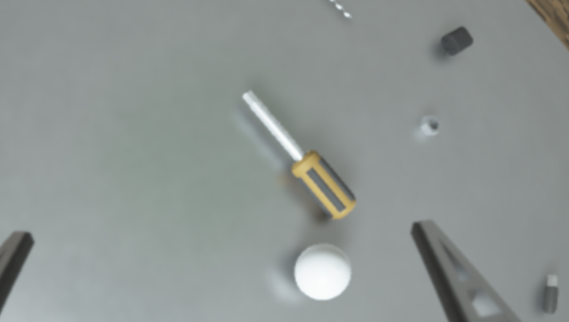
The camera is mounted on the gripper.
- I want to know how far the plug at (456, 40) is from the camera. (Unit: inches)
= 19.1
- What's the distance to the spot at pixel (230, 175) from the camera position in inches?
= 13.5
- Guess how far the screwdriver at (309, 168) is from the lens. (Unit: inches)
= 13.5
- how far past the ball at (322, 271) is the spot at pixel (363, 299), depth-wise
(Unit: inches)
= 2.0
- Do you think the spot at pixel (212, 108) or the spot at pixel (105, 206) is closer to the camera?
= spot at pixel (105, 206)
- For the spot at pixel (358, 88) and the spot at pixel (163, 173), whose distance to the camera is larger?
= spot at pixel (358, 88)
